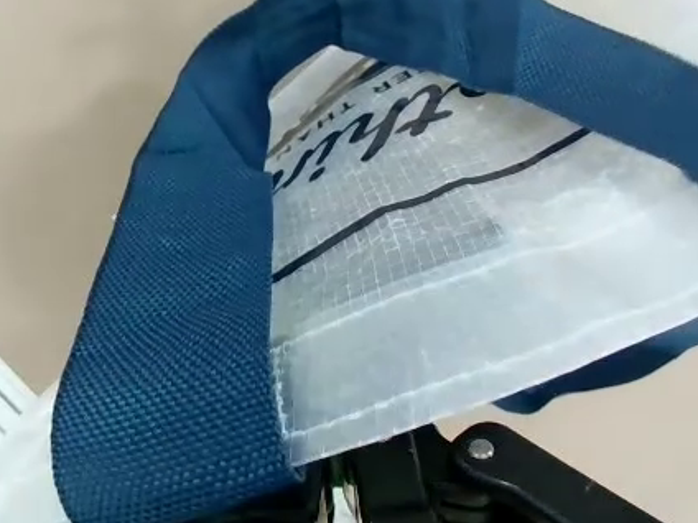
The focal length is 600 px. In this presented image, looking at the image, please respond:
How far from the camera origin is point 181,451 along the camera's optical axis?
0.075 metres

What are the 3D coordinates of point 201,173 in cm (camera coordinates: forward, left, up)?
(11.2, 2.9, 1.7)

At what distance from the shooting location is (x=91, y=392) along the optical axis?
78mm

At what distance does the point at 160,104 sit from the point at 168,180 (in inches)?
8.24

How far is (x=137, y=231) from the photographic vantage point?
0.323 ft

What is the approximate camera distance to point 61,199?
299 mm

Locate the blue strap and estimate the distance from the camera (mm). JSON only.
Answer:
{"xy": [200, 311], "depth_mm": 88}

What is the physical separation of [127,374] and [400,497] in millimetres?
46

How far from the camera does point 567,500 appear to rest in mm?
89

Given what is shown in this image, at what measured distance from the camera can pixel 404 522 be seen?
83 mm

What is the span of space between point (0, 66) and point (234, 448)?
0.290 meters

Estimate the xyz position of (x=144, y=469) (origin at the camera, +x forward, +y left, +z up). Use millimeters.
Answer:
(74, 27, -29)

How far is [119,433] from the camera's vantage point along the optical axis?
0.076 m

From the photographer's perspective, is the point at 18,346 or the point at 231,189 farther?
the point at 18,346

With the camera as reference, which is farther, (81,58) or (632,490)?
(632,490)

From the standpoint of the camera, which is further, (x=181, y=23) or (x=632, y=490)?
(x=632, y=490)

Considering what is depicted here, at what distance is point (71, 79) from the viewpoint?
28.2cm
